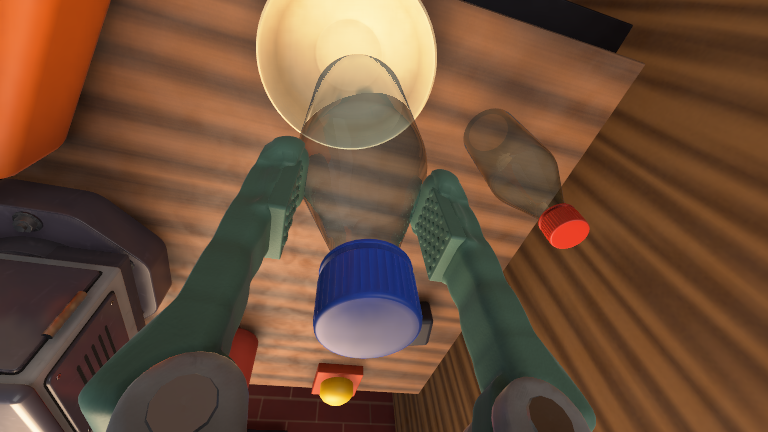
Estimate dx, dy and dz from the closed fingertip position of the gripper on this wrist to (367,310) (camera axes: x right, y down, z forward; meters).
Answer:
(0.005, 0.034, -0.057)

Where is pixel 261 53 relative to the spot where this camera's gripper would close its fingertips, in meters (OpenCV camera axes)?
(-0.091, -0.120, 0.132)

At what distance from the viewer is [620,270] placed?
0.523m

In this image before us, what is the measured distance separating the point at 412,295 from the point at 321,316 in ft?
0.074

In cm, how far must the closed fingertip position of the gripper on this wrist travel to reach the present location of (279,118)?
25.5

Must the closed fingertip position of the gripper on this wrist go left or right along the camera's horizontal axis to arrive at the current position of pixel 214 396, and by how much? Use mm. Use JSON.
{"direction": "left", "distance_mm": 18}

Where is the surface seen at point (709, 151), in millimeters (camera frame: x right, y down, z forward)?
(428, -85, 432)

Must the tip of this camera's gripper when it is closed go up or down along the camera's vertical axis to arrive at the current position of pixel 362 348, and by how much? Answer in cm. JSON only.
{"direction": "down", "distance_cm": 4.7}

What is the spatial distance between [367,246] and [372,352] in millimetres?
29

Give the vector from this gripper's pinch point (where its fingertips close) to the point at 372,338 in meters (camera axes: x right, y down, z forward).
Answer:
(0.006, 0.044, -0.050)

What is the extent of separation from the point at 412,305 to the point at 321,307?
0.022 metres

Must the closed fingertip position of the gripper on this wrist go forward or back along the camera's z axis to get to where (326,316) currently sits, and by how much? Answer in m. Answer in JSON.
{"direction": "back", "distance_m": 0.057}

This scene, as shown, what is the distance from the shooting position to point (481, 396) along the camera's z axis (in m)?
0.077

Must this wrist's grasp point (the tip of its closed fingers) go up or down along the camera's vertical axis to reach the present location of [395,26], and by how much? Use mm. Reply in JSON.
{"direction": "up", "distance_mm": 157}

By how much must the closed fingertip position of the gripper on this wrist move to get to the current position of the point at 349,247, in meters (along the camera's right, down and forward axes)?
(-0.001, 0.020, -0.046)

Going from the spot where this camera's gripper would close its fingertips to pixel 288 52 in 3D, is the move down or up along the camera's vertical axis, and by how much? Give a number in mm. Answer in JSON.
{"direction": "up", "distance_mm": 136}

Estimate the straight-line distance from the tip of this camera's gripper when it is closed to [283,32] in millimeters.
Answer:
223

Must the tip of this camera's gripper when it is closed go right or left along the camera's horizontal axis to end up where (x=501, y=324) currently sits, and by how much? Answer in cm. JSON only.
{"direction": "right", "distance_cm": 3.8}

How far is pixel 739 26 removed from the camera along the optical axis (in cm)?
42.3

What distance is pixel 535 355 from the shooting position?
0.254ft
